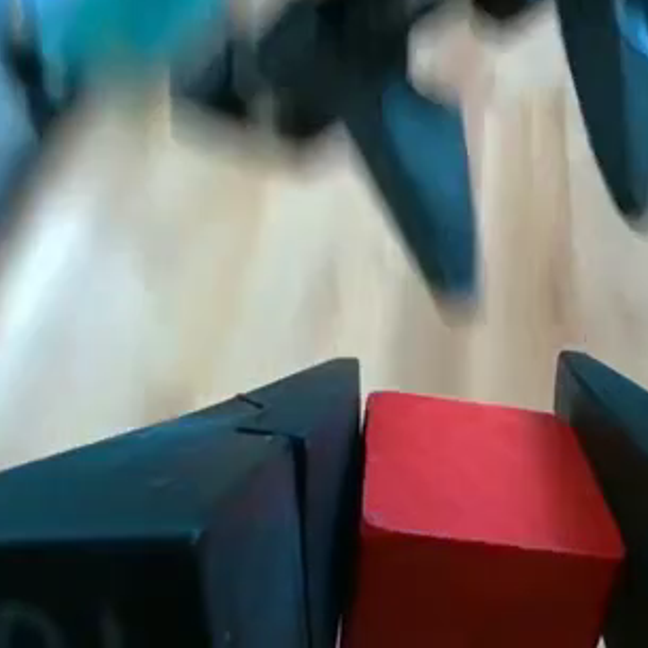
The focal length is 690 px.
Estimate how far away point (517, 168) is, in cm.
35.4
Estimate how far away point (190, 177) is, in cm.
47.0
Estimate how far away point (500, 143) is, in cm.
37.2
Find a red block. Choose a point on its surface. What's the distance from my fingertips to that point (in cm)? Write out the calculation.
Where the fingertips would meet: pixel (453, 393), depth ≈ 11.0 cm
Red block: pixel (387, 500), depth ≈ 7.8 cm
Ahead = object depth − fingertip depth = 7.8 − 11.0 = -3.2 cm
Right of the fingertips ≈ -1.0 cm
Down from the fingertips ≈ 0.7 cm
Total distance = √(ahead² + right² + down²) = √((-3.2)² + (-1.0)² + 0.7²) = 3.4 cm
